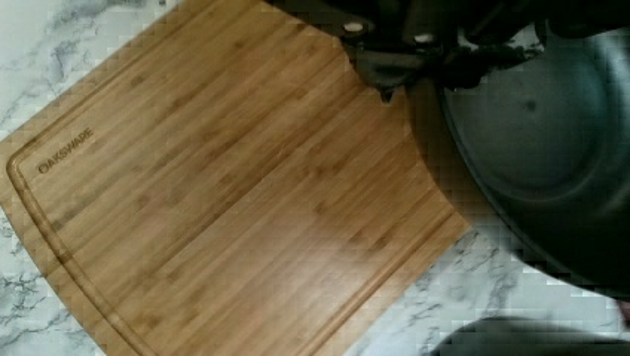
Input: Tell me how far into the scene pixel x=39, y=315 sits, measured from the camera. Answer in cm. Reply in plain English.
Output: The depth of pixel x=39, y=315 is 35.0 cm.
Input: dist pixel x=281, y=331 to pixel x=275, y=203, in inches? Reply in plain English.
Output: The real-world distance between pixel x=281, y=331 and pixel x=275, y=203 is approximately 3.7 in.
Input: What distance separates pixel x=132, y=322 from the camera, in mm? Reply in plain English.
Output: From the lens, pixel x=132, y=322 is about 334 mm away.
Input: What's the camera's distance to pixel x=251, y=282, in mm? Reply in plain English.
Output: From the lens, pixel x=251, y=282 is about 343 mm away.
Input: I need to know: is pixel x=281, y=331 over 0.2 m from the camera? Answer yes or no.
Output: yes
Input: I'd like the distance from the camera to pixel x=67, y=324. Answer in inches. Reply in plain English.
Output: The range from the camera to pixel x=67, y=324 is 13.7 in.
